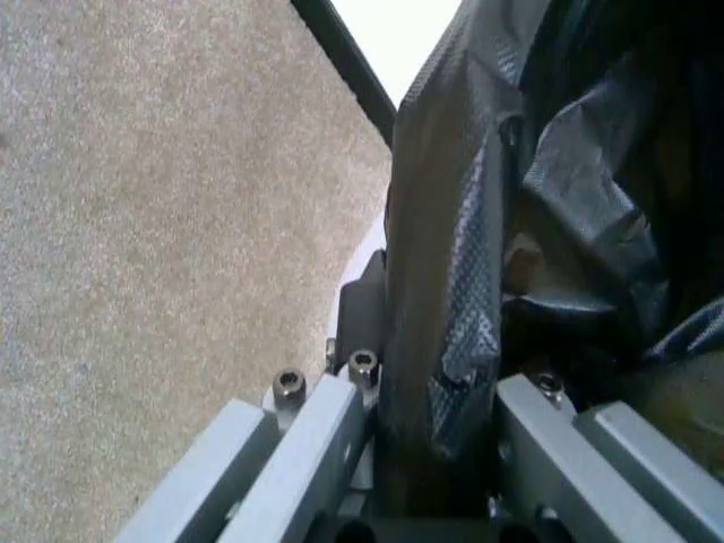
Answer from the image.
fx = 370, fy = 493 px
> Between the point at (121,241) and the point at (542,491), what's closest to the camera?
point at (542,491)
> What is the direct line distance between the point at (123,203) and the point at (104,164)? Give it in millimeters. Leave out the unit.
31
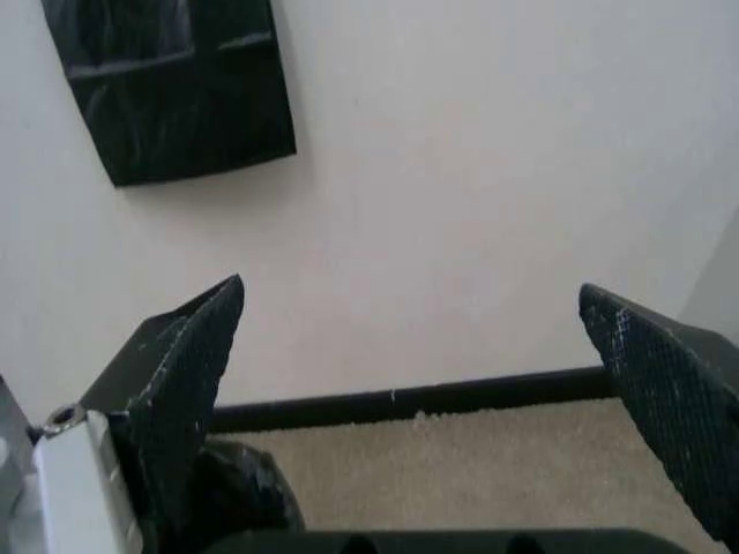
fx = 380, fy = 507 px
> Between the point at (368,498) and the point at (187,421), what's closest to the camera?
point at (187,421)
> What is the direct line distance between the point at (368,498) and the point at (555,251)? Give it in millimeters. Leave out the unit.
418
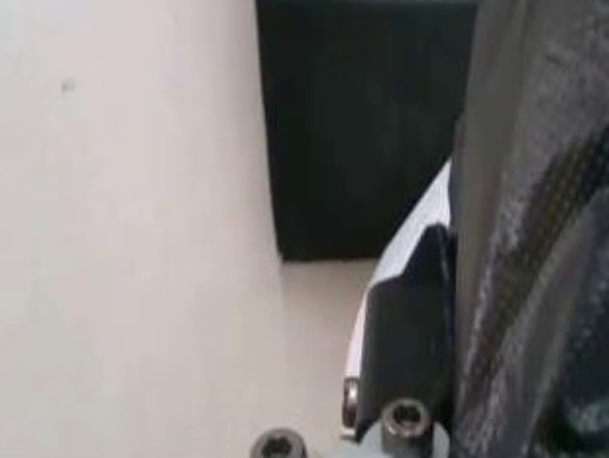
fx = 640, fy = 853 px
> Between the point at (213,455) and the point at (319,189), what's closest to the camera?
point at (319,189)
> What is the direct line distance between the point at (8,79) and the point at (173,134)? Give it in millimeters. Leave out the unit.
88
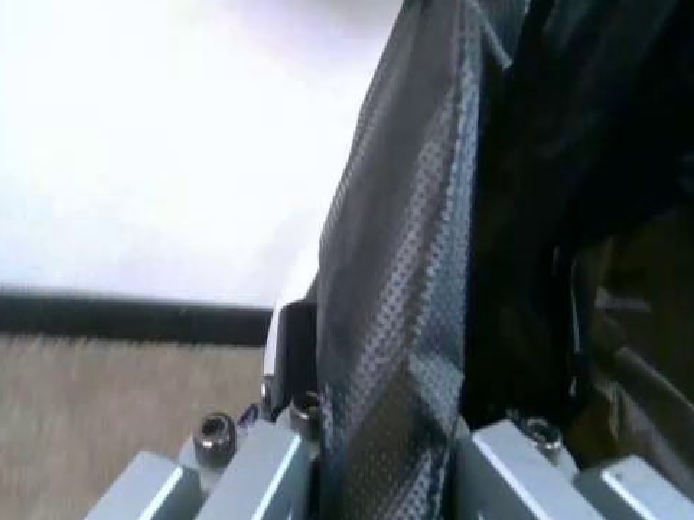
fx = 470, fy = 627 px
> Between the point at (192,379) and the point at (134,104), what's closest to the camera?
point at (134,104)
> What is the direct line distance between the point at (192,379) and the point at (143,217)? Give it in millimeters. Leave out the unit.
165
